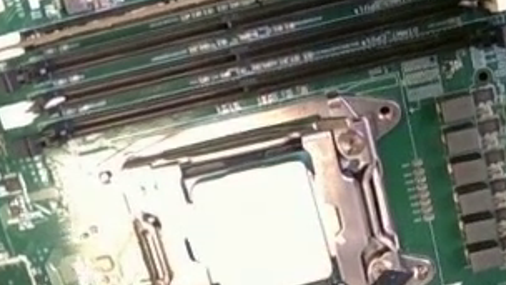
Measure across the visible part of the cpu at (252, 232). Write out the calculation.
Real size ≈ 4.3 cm
Edges: (194, 249), (319, 215)
Size in the image = √((319 − 194)² + (249 − 215)²) = 130 px
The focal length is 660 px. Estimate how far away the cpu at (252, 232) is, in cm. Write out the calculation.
Distance from the camera = focal length × real size / size in the image = 660 × 4.3 / 130 = 21.8 cm
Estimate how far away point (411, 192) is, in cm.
21.5
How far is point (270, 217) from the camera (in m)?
0.210
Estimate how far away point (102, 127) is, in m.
0.210
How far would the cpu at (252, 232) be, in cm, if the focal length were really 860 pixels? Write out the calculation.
Distance from the camera = focal length × real size / size in the image = 860 × 4.3 / 130 = 28.4 cm
